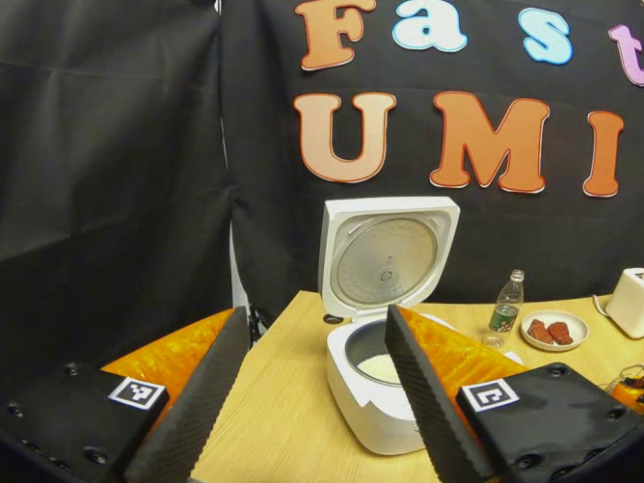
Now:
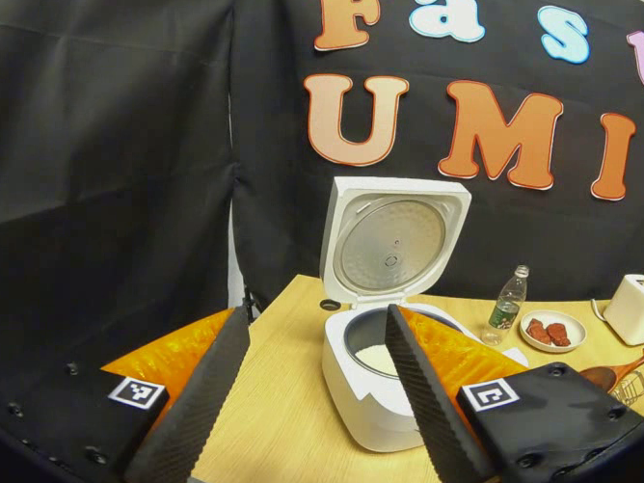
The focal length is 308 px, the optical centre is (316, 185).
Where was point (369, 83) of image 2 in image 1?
[357, 100]
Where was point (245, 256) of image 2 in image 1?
[247, 276]
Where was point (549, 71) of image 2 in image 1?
[533, 75]
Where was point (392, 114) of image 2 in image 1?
[382, 129]
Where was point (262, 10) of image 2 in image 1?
[248, 31]
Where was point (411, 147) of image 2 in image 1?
[402, 160]
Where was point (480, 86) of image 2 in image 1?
[466, 95]
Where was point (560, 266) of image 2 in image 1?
[557, 265]
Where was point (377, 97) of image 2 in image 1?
[366, 114]
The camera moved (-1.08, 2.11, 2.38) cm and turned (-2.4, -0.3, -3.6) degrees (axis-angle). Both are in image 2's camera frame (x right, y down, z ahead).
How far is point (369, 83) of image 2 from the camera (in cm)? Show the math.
Match in image 1: (357, 100)
Lens distortion: too large to triangulate
Estimated depth ≈ 86.0 cm
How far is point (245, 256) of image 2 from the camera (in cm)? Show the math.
Match in image 1: (247, 276)
Lens distortion: too large to triangulate
Estimated depth ≈ 112.6 cm
